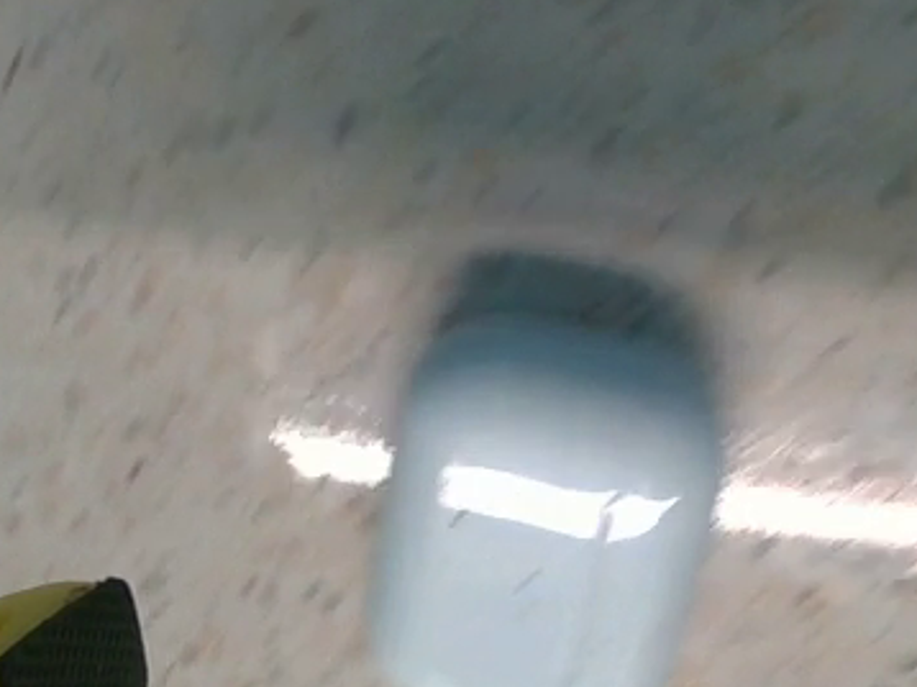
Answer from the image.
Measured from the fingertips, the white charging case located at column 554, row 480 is 4.0 centimeters away.
